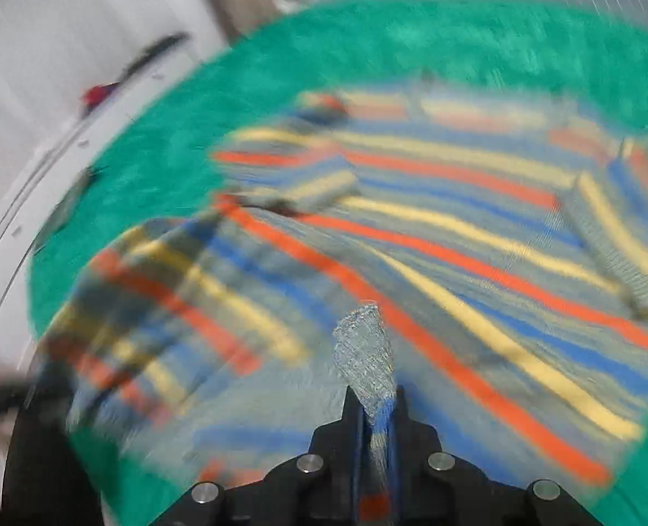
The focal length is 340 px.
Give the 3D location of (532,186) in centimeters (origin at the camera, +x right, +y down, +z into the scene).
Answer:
(15.2, -6.3, 21.4)

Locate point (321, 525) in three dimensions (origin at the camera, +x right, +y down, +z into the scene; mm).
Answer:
(-3, 58, 59)

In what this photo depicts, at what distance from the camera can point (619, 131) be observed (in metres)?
0.215

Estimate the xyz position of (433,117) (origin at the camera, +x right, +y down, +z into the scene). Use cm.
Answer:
(10.5, -15.1, 30.8)

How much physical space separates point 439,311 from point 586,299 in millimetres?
91

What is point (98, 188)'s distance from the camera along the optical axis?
1.946 ft

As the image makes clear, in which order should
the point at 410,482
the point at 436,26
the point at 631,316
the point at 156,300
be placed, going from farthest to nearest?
the point at 436,26 > the point at 156,300 > the point at 631,316 > the point at 410,482

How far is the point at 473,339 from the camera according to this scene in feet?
0.526

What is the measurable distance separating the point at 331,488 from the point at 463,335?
12.2 cm

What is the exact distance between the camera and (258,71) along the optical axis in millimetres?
620

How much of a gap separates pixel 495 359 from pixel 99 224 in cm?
56.8

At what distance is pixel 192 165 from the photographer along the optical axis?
1.400 ft

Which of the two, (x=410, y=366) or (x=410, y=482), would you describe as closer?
(x=410, y=482)

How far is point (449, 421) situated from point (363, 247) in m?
0.124

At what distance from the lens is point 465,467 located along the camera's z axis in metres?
0.066

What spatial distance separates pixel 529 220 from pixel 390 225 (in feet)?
0.322

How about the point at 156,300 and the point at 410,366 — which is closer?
the point at 410,366

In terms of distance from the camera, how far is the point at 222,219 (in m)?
0.261

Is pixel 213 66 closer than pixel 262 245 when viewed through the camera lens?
No

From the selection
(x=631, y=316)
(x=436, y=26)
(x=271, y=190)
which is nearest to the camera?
(x=631, y=316)

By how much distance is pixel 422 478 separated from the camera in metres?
0.067

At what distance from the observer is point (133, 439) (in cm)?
19.4

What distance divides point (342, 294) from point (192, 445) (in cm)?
13.1
